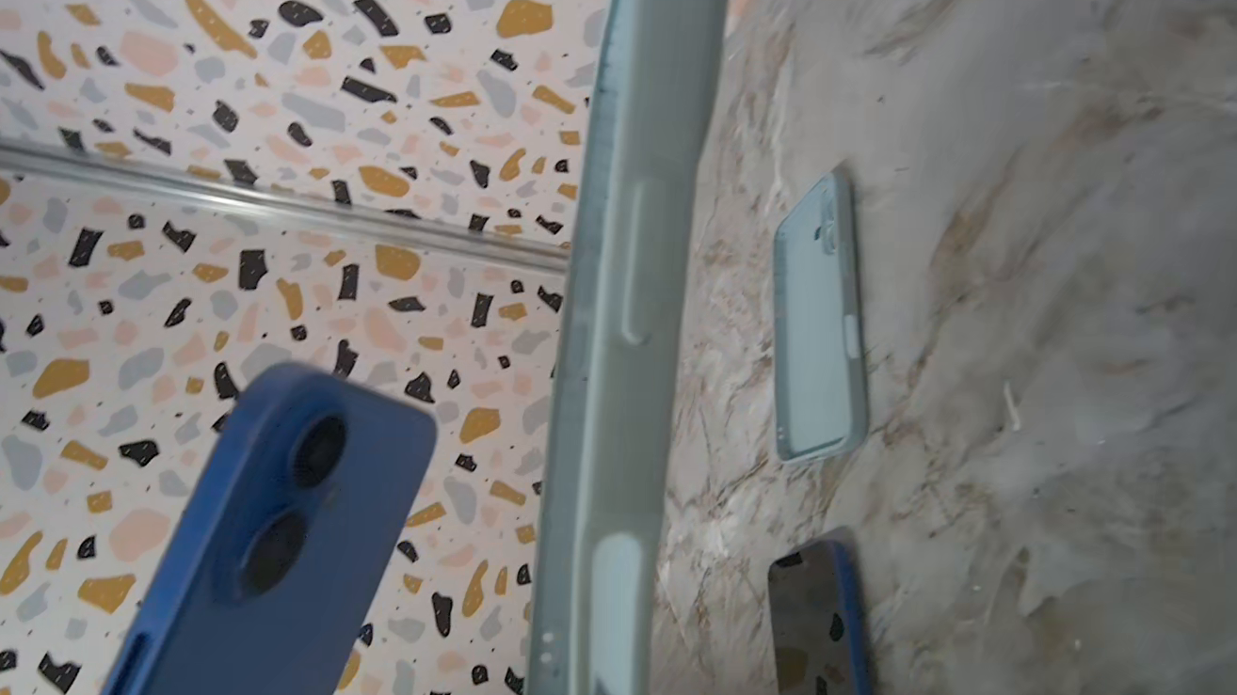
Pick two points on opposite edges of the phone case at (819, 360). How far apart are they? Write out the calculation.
Physical size ≈ 15.0 cm
Opposite edges: (816, 184), (821, 457)
Size in pixels = √((821 − 816)² + (457 − 184)²) = 273 px
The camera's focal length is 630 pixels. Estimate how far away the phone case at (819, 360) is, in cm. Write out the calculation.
Depth = focal length × physical size ÷ size in pixels = 630 × 15.0 ÷ 273 = 34.6 cm
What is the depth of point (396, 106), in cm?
72.0
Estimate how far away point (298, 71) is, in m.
0.68
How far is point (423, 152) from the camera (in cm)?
78.5
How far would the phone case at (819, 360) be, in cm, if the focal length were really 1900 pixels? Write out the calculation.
Depth = focal length × physical size ÷ size in pixels = 1900 × 15.0 ÷ 273 = 104.4 cm
